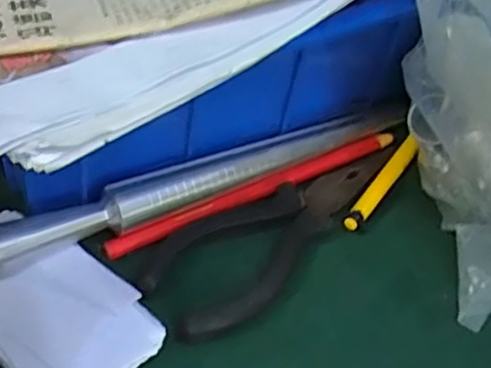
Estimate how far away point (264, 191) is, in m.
0.328
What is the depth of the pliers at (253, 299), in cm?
31.9
